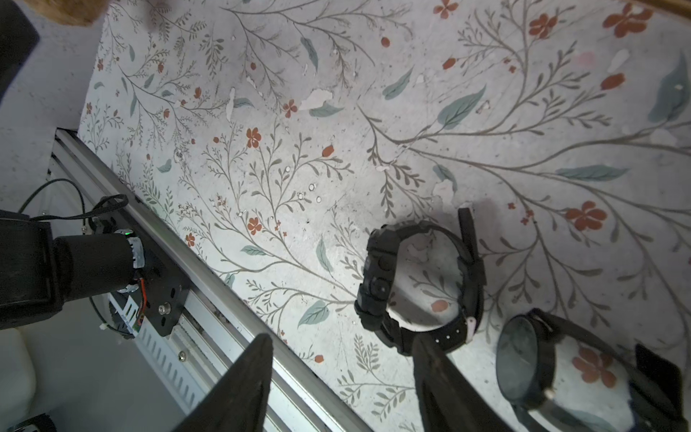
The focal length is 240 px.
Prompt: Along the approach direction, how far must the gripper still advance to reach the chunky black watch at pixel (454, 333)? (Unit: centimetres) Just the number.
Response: 3.3

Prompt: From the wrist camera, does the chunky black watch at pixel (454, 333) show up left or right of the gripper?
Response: right

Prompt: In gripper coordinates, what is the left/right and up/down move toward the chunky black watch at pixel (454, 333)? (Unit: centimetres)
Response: 6.3 to the right, then 3.2 down

